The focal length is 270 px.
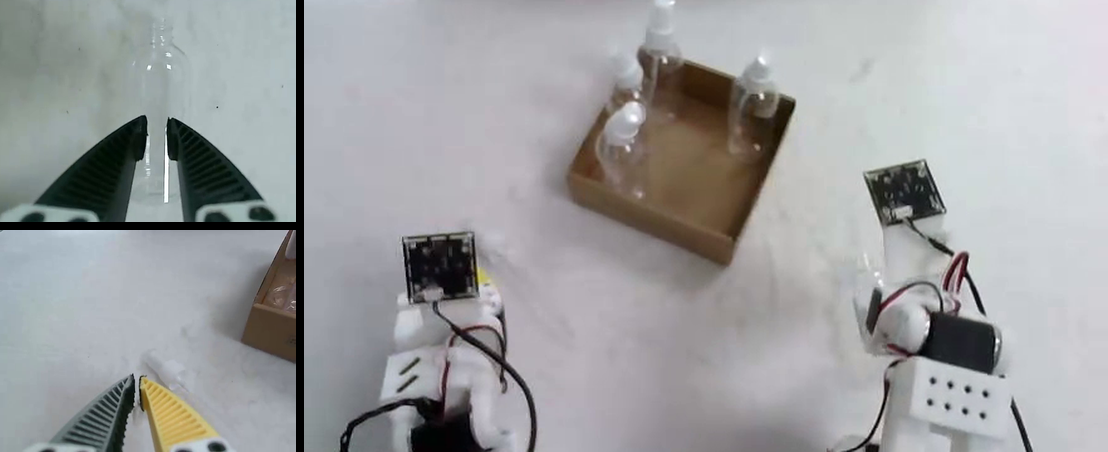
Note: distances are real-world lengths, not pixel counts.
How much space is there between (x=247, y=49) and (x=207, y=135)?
7.2 centimetres

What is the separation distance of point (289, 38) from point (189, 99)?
9.3 centimetres

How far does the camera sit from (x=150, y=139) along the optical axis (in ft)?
0.662

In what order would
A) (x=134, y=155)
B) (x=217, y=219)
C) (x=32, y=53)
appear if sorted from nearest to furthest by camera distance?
(x=217, y=219), (x=134, y=155), (x=32, y=53)

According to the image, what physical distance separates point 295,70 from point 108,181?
0.586 ft

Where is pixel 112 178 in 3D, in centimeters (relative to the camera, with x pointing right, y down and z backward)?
(-1.2, 2.4, -9.9)

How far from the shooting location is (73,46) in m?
0.190

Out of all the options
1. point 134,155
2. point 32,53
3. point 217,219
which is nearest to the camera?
point 217,219

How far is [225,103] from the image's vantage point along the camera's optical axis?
20.4 cm

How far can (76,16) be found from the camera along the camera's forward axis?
0.188 meters

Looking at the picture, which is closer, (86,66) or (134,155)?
(134,155)

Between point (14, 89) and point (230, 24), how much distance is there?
160mm

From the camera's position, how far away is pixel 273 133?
0.211 metres

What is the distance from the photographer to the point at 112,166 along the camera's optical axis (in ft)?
0.346

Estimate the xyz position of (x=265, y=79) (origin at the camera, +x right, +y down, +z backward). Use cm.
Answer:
(9.0, -2.5, -20.6)

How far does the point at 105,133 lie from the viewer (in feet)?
0.650

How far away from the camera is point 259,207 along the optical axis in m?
0.078

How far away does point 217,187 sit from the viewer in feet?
0.302

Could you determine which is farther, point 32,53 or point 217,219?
point 32,53

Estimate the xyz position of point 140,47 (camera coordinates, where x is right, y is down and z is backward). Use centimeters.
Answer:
(-0.6, -4.5, -19.4)

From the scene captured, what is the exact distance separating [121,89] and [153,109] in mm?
27

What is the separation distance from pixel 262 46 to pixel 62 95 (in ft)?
0.500
